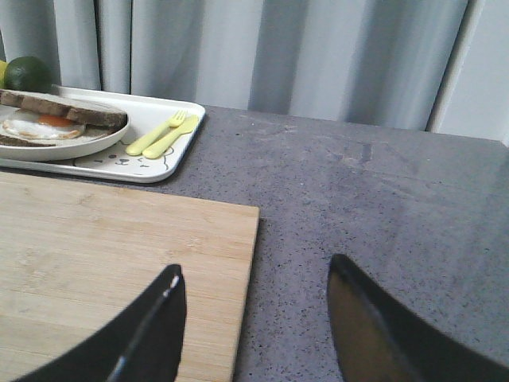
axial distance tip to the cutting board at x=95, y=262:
18.0 centimeters
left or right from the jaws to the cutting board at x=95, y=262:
left
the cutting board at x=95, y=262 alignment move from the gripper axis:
left 13.2 centimeters, down 10.4 centimeters
